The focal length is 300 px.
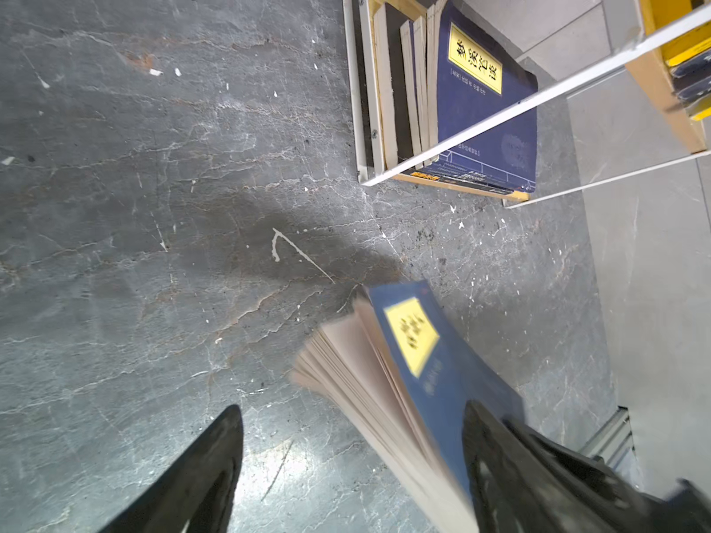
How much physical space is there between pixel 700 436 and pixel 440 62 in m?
0.86

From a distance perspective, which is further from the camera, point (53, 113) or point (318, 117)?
point (318, 117)

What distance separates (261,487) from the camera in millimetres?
214

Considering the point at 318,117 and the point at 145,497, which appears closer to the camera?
the point at 145,497

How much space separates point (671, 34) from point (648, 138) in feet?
2.45

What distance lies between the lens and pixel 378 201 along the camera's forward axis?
308mm

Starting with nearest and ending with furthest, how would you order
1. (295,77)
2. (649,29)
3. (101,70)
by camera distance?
(649,29), (101,70), (295,77)

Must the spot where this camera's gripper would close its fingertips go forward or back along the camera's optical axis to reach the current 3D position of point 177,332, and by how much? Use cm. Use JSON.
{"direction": "forward", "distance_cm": 9.5}

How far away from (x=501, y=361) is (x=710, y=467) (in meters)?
0.59

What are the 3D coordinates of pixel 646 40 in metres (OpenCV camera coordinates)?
(0.131, -0.095, 0.130)

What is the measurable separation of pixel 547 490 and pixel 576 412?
591mm

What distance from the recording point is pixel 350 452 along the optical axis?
25.9 cm

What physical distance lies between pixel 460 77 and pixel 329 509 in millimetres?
363

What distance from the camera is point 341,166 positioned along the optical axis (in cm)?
28.4

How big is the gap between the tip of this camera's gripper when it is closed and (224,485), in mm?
38

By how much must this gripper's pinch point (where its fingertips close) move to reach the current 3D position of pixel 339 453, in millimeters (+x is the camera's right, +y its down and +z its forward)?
(-12, 97, 157)

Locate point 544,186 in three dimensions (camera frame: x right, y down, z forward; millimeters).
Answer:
(366, -145, 572)

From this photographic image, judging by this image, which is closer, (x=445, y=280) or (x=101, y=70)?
(x=101, y=70)

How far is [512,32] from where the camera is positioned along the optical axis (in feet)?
1.83

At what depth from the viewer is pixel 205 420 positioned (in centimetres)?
19.7

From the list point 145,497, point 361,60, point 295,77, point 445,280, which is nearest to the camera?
point 145,497

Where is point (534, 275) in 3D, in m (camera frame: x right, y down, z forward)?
(0.296, 0.013, 0.496)

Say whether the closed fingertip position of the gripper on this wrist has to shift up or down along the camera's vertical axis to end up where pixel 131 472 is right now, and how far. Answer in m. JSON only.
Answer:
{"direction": "down", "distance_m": 0.062}

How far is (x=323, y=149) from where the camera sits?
0.27 metres

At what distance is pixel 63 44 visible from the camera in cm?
17.1

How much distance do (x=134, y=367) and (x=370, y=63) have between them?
291mm

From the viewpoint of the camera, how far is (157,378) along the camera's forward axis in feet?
0.60
